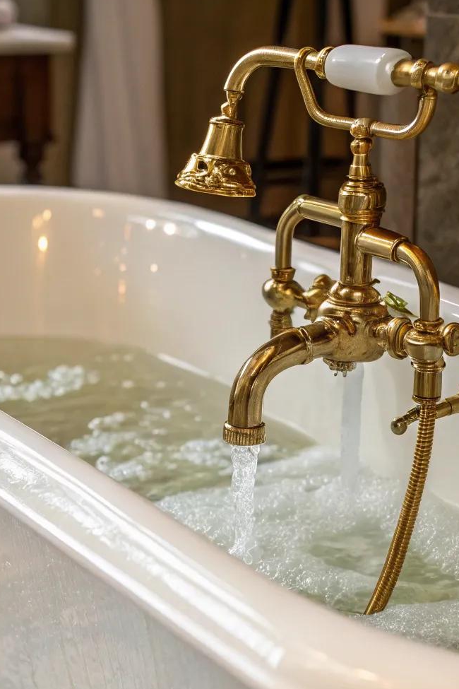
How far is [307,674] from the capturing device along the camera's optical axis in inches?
25.5

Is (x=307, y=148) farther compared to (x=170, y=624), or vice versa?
(x=307, y=148)

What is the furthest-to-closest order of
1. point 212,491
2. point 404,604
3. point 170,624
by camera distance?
point 212,491 → point 404,604 → point 170,624

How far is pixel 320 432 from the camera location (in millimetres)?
1542

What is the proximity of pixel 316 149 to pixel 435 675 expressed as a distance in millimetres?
2854

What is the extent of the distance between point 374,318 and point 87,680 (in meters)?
0.41

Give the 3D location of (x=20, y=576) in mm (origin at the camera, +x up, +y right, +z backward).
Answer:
(-192, -172, -994)

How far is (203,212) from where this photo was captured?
179 cm

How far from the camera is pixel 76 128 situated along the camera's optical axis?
10.6 feet

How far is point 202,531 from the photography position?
1212mm

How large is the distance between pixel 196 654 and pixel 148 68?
262 cm

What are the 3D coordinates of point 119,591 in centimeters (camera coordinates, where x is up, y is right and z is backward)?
(-16, -7, -79)

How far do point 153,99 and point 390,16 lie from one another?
3.50 ft

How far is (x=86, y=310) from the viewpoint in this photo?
1.92 meters

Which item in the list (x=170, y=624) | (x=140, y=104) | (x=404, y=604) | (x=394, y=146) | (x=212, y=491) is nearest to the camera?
(x=170, y=624)

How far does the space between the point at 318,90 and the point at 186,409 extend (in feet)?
7.95

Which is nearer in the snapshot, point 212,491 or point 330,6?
point 212,491

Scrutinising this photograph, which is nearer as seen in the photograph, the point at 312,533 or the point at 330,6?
the point at 312,533

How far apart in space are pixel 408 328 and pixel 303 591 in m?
0.26

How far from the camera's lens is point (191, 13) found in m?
3.49

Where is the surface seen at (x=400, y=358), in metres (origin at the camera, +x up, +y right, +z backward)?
(-0.01, 0.16, -1.12)

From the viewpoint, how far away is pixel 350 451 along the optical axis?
1335 mm

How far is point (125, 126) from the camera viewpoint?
3.20 meters
